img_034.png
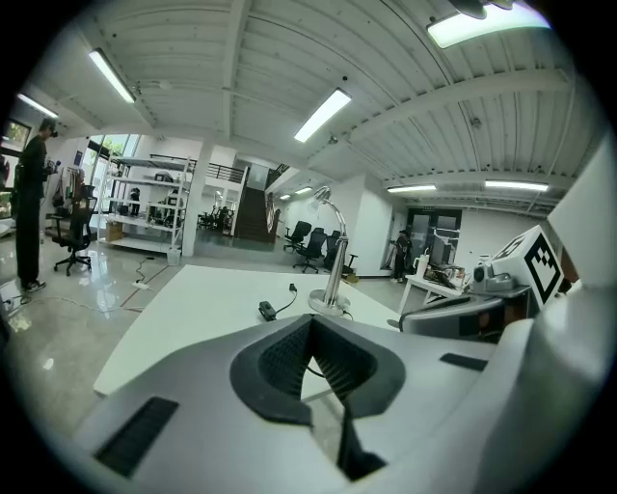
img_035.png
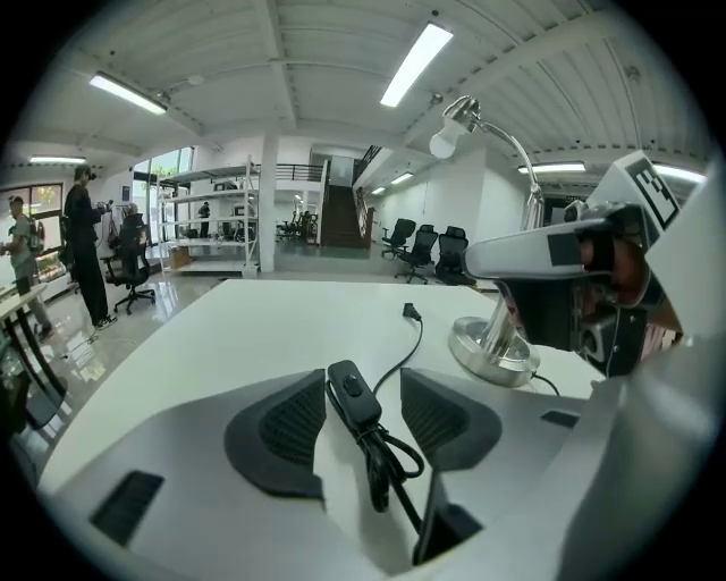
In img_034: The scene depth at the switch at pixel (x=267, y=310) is 0.3 m.
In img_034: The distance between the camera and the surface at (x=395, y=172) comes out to 3.0 m.
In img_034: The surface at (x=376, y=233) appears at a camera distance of 3.8 m.
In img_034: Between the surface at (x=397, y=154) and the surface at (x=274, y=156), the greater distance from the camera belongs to the surface at (x=274, y=156).
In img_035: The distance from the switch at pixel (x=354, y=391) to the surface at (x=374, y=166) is 5.2 m.
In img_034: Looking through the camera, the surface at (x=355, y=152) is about 2.6 m away.
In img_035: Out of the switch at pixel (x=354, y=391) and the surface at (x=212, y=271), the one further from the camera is the surface at (x=212, y=271).
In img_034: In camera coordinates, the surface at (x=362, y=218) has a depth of 3.5 m.
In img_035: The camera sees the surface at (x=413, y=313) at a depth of 0.3 m.
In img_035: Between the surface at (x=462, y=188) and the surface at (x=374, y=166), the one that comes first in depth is the surface at (x=462, y=188).
